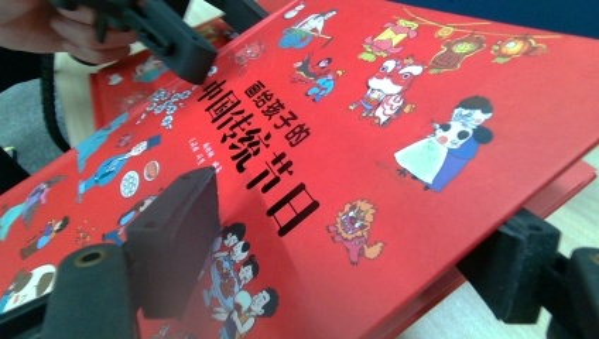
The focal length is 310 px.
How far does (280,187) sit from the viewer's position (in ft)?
0.306

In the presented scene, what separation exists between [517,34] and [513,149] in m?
0.044

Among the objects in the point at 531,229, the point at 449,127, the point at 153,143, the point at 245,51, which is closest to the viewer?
the point at 531,229

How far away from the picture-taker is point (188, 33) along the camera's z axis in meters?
0.144

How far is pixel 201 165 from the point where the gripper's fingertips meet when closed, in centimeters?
4.7

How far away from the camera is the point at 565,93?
7.6 cm

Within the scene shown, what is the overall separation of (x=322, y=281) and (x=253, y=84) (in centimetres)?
10.5

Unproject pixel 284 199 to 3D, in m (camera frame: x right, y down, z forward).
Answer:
(-0.004, 0.009, 0.090)

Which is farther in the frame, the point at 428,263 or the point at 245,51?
the point at 245,51

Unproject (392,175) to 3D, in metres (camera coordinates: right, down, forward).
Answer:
(0.025, 0.002, 0.081)

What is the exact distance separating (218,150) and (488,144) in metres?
0.090

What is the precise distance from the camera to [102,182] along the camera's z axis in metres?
0.141

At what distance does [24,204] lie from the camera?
0.157 m

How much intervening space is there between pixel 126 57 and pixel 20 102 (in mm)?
1700

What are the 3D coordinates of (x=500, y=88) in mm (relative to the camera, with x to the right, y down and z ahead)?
(56, -22, 84)

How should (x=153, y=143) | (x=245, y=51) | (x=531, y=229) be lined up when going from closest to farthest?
(x=531, y=229) < (x=153, y=143) < (x=245, y=51)

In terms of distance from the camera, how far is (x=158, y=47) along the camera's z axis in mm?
150

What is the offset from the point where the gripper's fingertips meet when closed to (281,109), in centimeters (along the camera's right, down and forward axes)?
(-1.6, -3.0, 0.9)

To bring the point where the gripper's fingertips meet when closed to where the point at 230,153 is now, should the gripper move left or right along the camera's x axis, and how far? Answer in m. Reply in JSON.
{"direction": "left", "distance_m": 0.034}

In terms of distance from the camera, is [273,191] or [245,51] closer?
[273,191]

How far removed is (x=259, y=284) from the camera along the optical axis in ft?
0.255

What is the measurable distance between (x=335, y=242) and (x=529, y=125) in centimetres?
5.6

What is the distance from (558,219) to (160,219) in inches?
6.90

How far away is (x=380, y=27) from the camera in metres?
0.133

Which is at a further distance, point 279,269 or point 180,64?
point 180,64

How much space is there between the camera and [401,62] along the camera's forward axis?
0.107 meters

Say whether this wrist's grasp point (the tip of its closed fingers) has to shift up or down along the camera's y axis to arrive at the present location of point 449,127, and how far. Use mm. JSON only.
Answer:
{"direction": "up", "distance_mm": 18}
